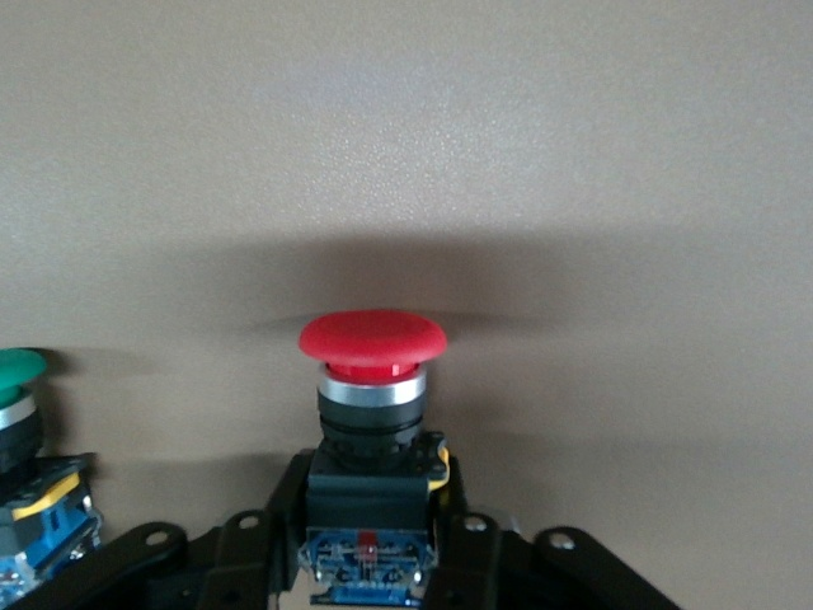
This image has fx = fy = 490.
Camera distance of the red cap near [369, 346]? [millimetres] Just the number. 125
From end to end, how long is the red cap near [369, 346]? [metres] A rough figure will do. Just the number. 0.04
